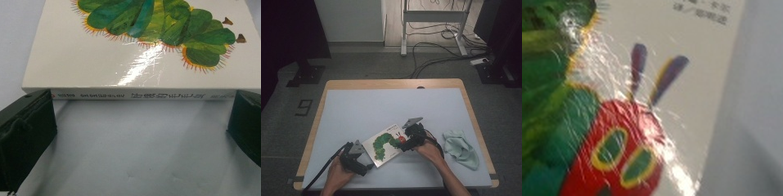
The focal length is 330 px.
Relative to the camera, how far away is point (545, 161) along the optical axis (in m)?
0.098

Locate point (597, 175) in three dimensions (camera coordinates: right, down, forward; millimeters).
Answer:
(-17, 23, 97)

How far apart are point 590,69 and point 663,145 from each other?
0.116ft

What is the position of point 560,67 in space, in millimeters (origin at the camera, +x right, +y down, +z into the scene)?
(-31, -10, 110)

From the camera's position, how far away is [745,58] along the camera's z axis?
0.129 m

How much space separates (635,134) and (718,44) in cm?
4.4

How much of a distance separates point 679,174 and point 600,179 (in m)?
0.024

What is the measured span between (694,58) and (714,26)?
15 millimetres

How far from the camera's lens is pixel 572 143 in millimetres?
100

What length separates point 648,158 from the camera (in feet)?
0.329

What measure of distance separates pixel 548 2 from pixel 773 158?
0.317 ft

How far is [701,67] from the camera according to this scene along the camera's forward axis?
114 mm

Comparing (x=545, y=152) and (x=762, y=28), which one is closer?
(x=545, y=152)

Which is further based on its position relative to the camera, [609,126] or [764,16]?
[764,16]

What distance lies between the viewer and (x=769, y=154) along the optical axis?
0.376 ft

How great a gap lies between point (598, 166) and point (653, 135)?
19 mm

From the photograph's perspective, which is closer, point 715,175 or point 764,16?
point 715,175

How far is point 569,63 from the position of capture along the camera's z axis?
0.111m

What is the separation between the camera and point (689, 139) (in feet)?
0.342

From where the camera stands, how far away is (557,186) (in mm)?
95

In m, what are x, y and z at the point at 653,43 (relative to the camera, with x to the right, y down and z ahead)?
(0.000, -0.019, 0.116)
